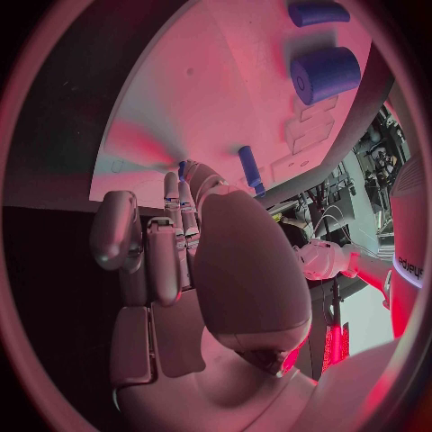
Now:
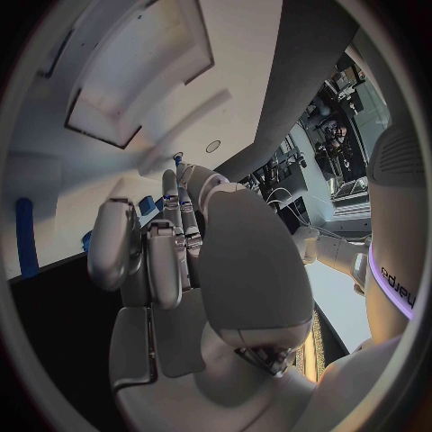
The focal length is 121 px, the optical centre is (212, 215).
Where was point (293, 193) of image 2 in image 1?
[341, 220]
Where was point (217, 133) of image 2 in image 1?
[308, 157]
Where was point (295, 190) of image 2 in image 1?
[343, 216]
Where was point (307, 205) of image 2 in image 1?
[352, 237]
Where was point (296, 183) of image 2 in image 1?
[344, 209]
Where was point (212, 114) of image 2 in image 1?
[311, 149]
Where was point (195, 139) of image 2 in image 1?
[300, 158]
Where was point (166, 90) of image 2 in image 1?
[310, 141]
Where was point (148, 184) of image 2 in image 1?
[266, 176]
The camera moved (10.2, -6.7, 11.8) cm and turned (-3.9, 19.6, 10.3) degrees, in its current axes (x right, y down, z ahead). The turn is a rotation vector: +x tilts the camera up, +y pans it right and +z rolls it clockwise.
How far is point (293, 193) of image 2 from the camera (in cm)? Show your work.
Match in image 1: (341, 220)
Lens distortion: too large to triangulate
Estimated depth ≈ 127.6 cm
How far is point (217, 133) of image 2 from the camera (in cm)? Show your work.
Match in image 1: (308, 157)
Lens distortion: too large to triangulate
Estimated depth ≈ 13.5 cm
